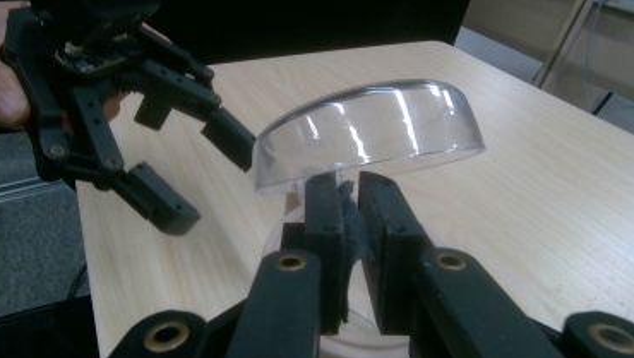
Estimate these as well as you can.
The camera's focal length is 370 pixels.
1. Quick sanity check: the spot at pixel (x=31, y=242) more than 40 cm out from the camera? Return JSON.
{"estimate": true}
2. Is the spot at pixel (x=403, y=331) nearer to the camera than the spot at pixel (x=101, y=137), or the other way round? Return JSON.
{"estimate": "spot at pixel (x=403, y=331)"}
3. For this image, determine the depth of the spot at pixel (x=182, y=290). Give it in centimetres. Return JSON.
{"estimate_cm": 23.4}
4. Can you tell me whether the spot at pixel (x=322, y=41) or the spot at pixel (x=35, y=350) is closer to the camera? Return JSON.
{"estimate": "spot at pixel (x=35, y=350)"}
